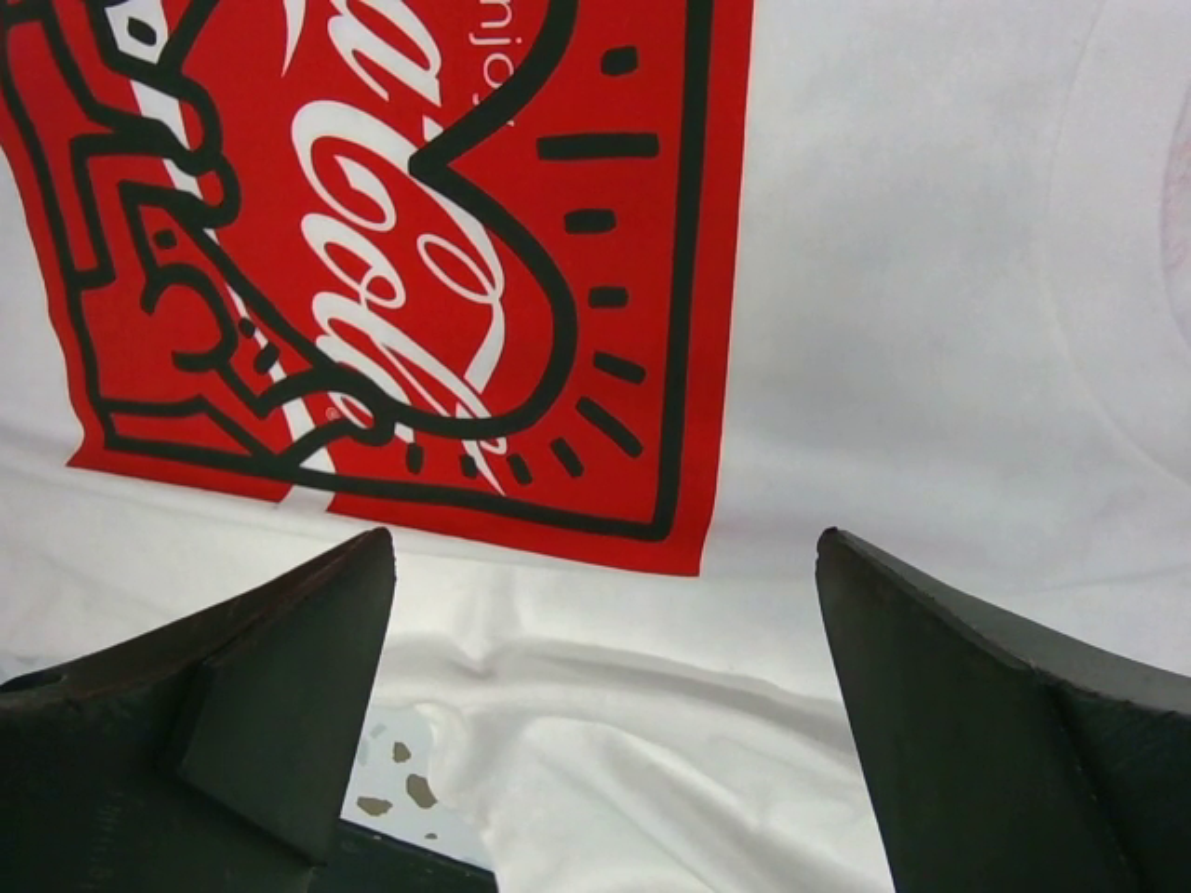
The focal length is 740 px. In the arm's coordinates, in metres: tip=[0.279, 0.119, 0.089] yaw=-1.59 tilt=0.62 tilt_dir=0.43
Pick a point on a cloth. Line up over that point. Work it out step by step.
Cloth: at (961, 382)
Where the gripper would land: (684, 434)
Gap right in the picture ≈ 0.075 m
Gap up in the picture ≈ 0.021 m
Picture right, in the arm's axes = (cos(yaw), sin(yaw)) = (cos(-1.59), sin(-1.59)) = (-0.019, -1.000)
Picture up, in the arm's axes = (-sin(yaw), cos(yaw)) = (1.000, -0.019)
Move = gap right × picture right + gap up × picture up = 0.075 × (-0.019, -1.000) + 0.021 × (1.000, -0.019) = (0.020, -0.075) m
New position = tip + move = (0.279, 0.119) + (0.020, -0.075) = (0.299, 0.044) m
Length of the move = √(0.020² + (-0.075)²) = 0.078 m
Lined up before moving (within 0.02 m)? 0.078 ≥ 0.02, so no
